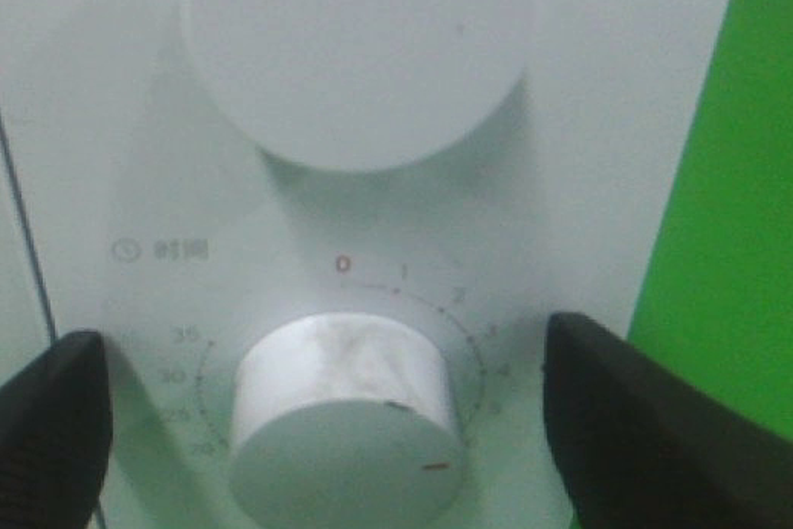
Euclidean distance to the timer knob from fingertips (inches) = 0.4
